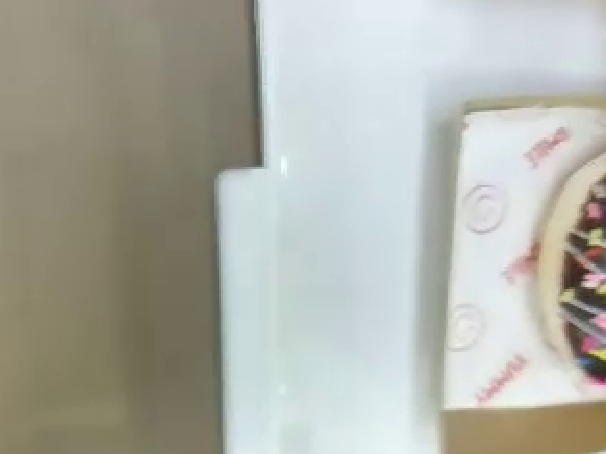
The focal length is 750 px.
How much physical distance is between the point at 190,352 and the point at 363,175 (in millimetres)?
89

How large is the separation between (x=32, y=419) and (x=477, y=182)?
186 millimetres

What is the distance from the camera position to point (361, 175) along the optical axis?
0.260m

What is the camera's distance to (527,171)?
276 millimetres

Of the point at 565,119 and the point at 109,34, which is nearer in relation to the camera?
the point at 109,34

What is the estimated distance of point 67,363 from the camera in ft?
0.852

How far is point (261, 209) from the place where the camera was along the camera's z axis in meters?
0.239

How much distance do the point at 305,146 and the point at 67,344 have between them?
0.358 feet

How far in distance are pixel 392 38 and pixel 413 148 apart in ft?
0.127

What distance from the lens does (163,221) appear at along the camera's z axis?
0.258 m

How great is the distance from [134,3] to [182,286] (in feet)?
0.327

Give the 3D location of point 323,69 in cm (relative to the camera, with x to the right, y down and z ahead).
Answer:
(0.8, -5.2, 25.0)

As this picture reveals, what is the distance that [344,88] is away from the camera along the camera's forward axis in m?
0.253

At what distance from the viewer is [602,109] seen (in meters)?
0.256

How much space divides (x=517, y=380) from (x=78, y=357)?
6.76 inches

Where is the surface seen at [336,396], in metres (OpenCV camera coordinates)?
(0.013, 0.062, 0.274)

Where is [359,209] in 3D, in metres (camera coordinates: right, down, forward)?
(0.020, -0.006, 0.262)

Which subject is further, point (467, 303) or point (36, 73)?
point (467, 303)

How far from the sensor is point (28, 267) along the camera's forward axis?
9.82 inches

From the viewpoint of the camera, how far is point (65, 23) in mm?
237
